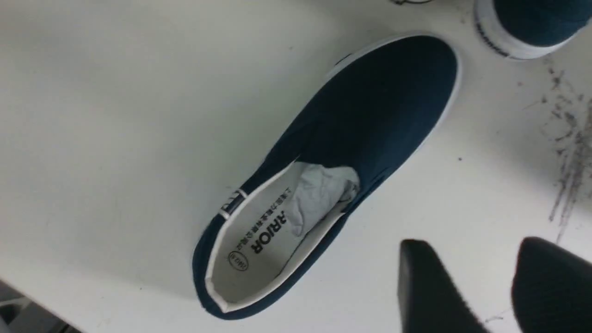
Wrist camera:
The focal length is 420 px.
Now find how far the surface at 396,27 is from the dark scuff streaks at 572,164. Answer in a sentence.

Between the dark scuff streaks at 572,164 and the surface at 396,27, the distance is 19.8 centimetres.

Let me check the distance from the surface at 409,205 to the surface at 163,47. Answer in a sentence.

In the real scene, the surface at 409,205 and the surface at 163,47 are separated by 23.7 centimetres, point to point.

Where along the depth axis is the surface at 526,92, counting from the camera? Answer in a sentence.

The surface at 526,92 sits 36.7 centimetres from the camera.

For this photo, is the surface at 409,205 or the surface at 378,65 closer to the camera? Answer in a sentence.

Of the surface at 409,205 and the surface at 378,65, nearest the camera position is the surface at 378,65.

Does the surface at 538,272 sit beyond the 7.2 centimetres mark from the camera?

Yes

Tell me if the dark scuff streaks at 572,164 is beyond 70 centimetres from the camera.

No

Tell me the distance from the viewpoint to the surface at 163,47. Answer in a sentence.

Along the camera's viewing axis, the surface at 163,47 is 33.6 centimetres out.

